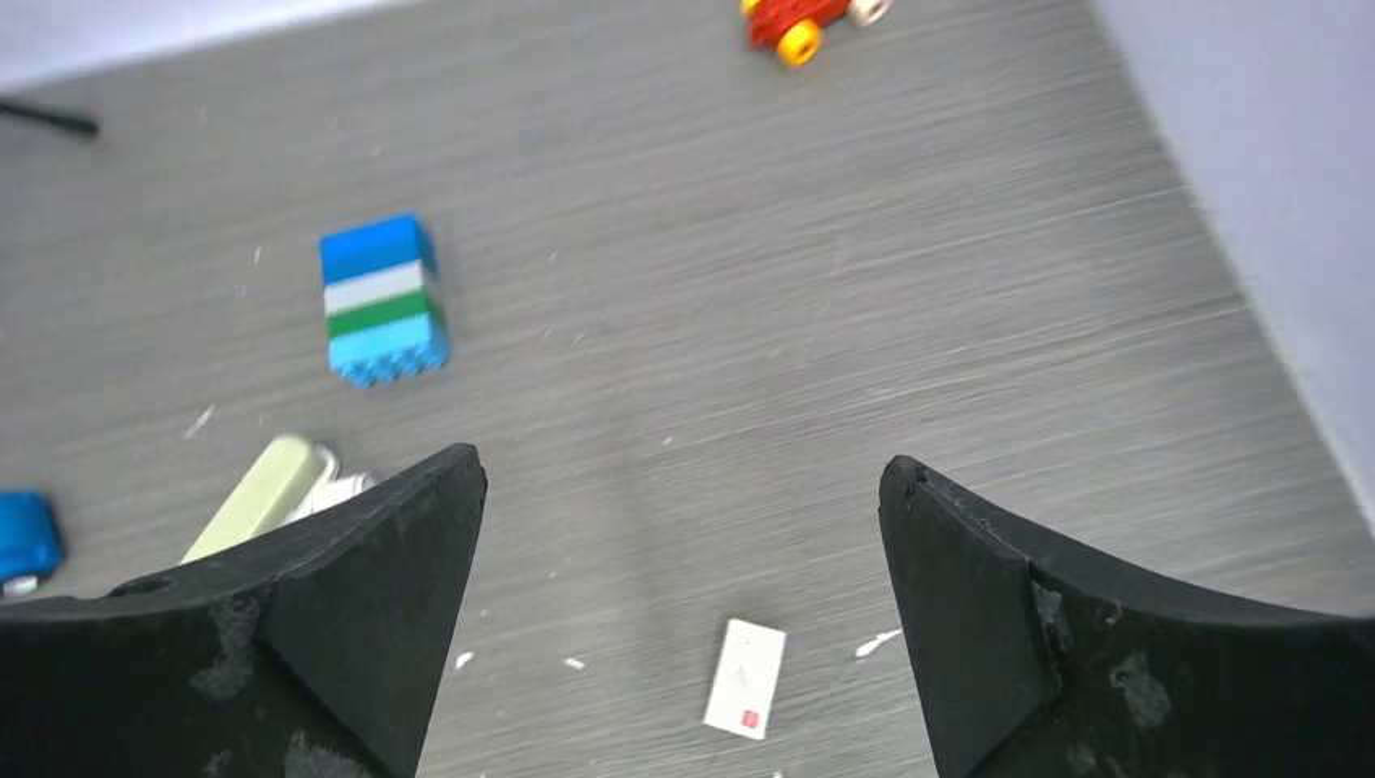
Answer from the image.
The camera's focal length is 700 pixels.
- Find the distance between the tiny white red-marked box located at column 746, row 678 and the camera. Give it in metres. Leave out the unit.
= 0.37
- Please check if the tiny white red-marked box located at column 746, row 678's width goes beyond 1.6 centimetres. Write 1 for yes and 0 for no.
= 1
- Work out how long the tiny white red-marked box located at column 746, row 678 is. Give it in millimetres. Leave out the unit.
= 55
